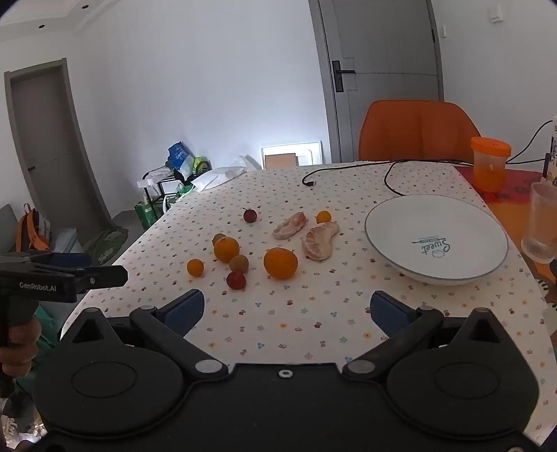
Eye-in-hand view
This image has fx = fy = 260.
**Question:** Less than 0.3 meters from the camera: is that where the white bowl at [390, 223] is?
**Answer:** no

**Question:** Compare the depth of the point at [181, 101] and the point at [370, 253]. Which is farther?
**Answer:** point at [181, 101]

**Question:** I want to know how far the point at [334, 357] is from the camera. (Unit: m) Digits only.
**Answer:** 0.22

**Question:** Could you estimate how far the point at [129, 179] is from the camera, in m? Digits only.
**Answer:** 2.32

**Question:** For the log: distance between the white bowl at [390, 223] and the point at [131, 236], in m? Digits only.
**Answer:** 2.43

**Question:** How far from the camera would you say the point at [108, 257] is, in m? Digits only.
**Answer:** 1.91

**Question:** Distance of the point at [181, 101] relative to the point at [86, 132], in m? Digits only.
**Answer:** 1.36

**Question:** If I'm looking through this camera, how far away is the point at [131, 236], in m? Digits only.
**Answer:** 2.16

